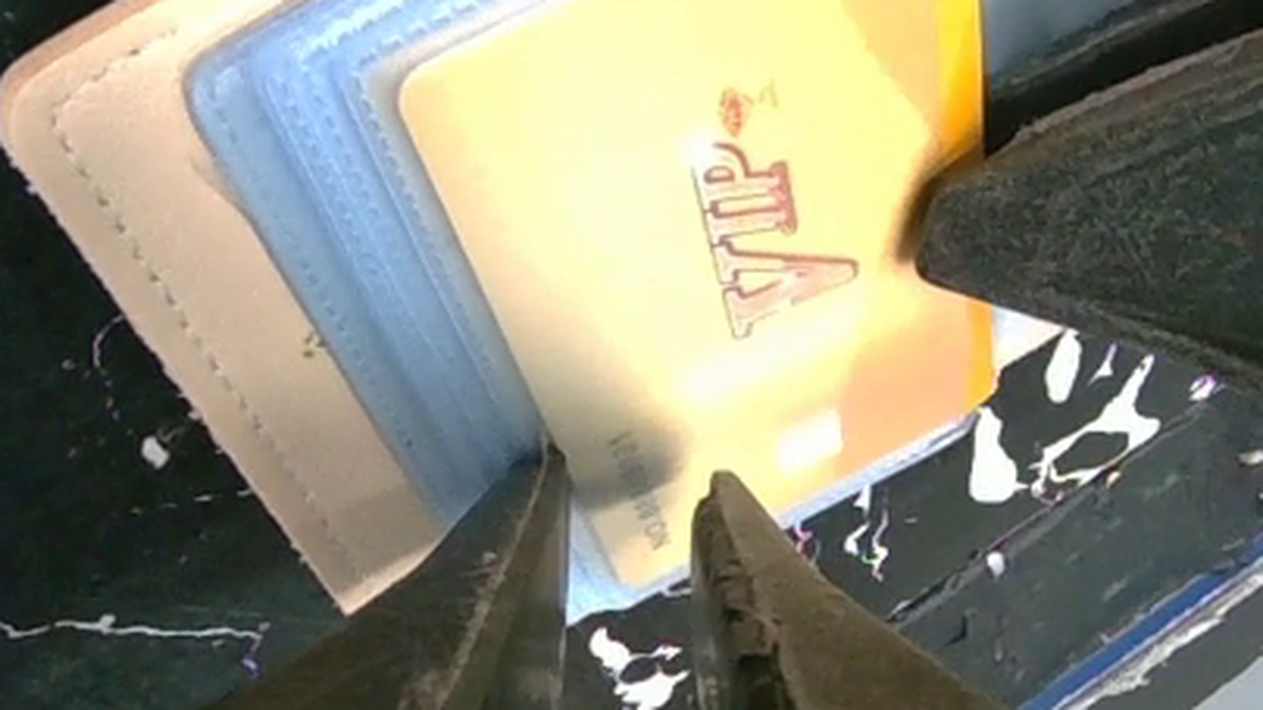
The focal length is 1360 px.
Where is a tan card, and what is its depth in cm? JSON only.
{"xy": [751, 76], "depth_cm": 12.4}
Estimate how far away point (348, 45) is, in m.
0.108
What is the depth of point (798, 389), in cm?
15.3
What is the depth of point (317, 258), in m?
0.119
